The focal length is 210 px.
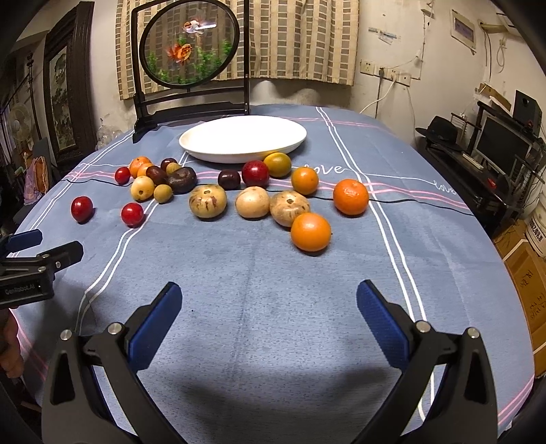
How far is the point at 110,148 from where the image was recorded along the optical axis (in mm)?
447

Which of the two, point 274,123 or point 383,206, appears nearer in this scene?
point 383,206

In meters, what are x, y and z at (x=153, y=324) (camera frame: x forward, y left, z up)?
(0.071, 0.049, -0.043)

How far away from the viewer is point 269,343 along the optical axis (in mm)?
138

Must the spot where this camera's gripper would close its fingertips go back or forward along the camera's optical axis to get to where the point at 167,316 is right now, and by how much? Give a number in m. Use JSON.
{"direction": "back", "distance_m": 0.045}

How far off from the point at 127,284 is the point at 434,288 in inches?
12.19

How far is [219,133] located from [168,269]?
373 millimetres

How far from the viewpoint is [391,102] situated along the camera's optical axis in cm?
96.1

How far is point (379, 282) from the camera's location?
174mm

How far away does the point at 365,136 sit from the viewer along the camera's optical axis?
442mm

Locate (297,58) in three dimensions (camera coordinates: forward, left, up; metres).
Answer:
(0.845, -0.143, 0.858)

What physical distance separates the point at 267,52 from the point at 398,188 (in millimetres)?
1059

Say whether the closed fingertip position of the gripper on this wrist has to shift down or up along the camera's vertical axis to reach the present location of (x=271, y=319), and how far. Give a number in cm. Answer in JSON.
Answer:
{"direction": "down", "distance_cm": 3.9}

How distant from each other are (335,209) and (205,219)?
163 mm

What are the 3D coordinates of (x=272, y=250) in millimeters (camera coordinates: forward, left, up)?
(205, -2, -27)

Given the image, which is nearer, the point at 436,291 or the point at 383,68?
the point at 436,291

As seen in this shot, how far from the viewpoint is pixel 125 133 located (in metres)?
0.535

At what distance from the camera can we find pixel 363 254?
0.656 feet

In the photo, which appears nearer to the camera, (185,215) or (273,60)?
(185,215)

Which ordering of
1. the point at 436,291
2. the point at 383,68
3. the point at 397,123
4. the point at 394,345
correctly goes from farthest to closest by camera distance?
the point at 397,123
the point at 383,68
the point at 436,291
the point at 394,345

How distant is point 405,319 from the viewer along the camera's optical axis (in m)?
0.067

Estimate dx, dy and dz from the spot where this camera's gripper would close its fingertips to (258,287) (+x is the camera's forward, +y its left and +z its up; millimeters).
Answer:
(44, 11, -18)

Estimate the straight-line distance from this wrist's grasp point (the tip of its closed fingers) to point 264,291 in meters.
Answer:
0.046

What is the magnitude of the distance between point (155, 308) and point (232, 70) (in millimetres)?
1133

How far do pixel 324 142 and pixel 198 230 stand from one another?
32.1 centimetres

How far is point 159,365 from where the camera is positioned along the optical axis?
115mm

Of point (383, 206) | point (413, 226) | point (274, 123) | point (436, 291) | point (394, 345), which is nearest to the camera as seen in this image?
point (394, 345)
